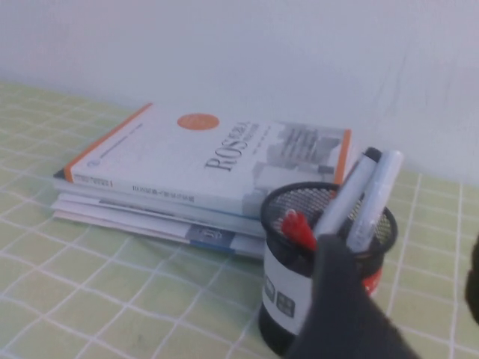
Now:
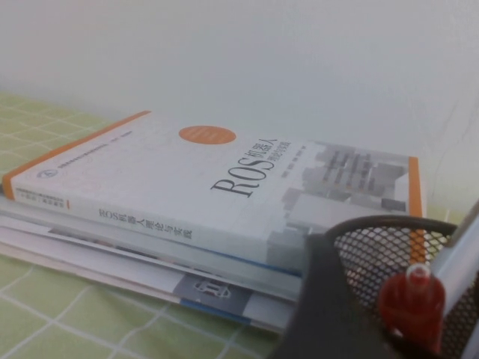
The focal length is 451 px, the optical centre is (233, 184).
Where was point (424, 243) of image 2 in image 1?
[327, 197]
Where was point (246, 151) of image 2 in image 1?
[227, 134]
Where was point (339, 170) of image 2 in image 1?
[293, 144]
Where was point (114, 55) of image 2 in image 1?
[117, 51]
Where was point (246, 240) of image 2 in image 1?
[229, 201]
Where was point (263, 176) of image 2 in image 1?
[239, 154]
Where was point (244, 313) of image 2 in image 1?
[230, 247]
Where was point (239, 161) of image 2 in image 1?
[223, 143]
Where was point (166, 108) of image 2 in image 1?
[163, 93]
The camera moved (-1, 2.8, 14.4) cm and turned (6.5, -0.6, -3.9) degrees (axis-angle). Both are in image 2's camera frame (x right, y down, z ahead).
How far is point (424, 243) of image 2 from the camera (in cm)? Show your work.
Same point in image 1: (327, 197)
Lens distortion: small
Corrected for the turn = (327, 197) rotated by (-6.5, 0.6, 3.9) degrees = (330, 255)
Shift in x = 330 - 424 = -94 px
Pixels from centre = 330 - 233 = 97 px
Depth = (focal length * move right - pixels from centre * move ahead) / shift = (451 * (-1) - 97 * 14.4) / (-94) = (-451 - 1396.8) / (-94) = -1847.8 / (-94) = 19.7 cm
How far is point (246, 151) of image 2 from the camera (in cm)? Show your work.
Same point in image 1: (227, 134)
Lens distortion: small
Corrected for the turn = (227, 134) rotated by (-6.5, 0.6, 3.9) degrees = (233, 185)
Shift in y = 185 - 151 = 34 px
Pixels from centre = 185 - 184 = 1 px
Depth = (focal length * move down - pixels from centre * move ahead) / shift = (451 * 2.8 - 1 * 14.4) / 34 = (1262.8 - 14.4) / 34 = 1248.4 / 34 = 36.7 cm
